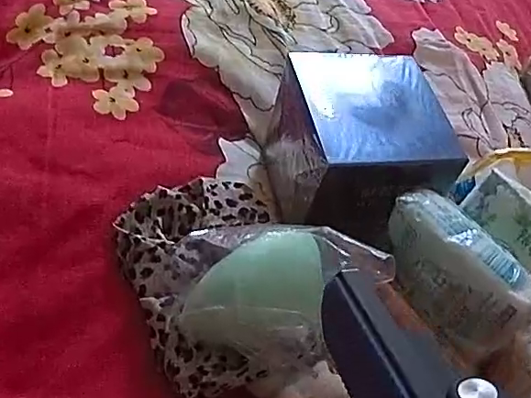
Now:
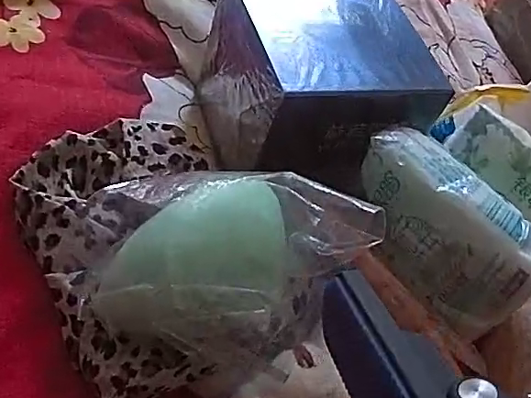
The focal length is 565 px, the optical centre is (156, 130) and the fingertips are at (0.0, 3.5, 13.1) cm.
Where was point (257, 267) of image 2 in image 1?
[300, 296]
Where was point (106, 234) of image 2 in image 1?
[189, 268]
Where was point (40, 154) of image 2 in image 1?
[137, 205]
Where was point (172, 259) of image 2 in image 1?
[239, 289]
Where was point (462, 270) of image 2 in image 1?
[465, 304]
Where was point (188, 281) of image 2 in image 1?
[249, 304]
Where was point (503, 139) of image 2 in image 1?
[510, 198]
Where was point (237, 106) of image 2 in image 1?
[293, 169]
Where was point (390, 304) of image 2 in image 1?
[393, 311]
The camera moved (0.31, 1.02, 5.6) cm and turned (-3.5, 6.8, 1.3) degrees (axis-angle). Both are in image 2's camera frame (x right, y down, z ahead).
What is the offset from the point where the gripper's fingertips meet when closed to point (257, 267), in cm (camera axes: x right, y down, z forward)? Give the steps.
In image 1: (300, 296)
Lens distortion: too large to triangulate
Depth by eye ≈ 13.9 cm
Right of the camera ≈ 2.6 cm
Down from the camera ≈ 3.5 cm
From the fingertips = (right, down, depth) − fingertips = (2.6, 3.5, 13.9) − (0.0, 3.5, 13.1) = (2.6, 0.0, 0.8) cm
Between the fingers? maybe
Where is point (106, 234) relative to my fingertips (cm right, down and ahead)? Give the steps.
In image 1: (189, 268)
Lens distortion: small
Corrected for the turn = (189, 268) rotated by (3.5, -6.8, -1.3) degrees = (125, 232)
Shift in x = 125 − 106 = 19 px
Pixels from centre = 125 − 156 = -31 px
Depth = (focal length × move right − pixels from centre × move ahead) ÷ shift = (565 × 0.31 − (-31) × 5.6) ÷ 19 = (175.15 − (-173.6)) ÷ 19 = 348.75 ÷ 19 = 18.4 cm
Right of the camera = (x − centre x) × depth ÷ focal length = (106 − 156) × 18.4 ÷ 565 = -1.6 cm
Down from the camera = (y − centre y) × depth ÷ focal length = (234 − 130) × 18.4 ÷ 565 = 3.4 cm
From the fingertips = (right, down, depth) − fingertips = (-1.6, 3.4, 18.4) − (0.0, 3.5, 13.1) = (-1.6, -0.1, 5.3) cm
Between the fingers? no
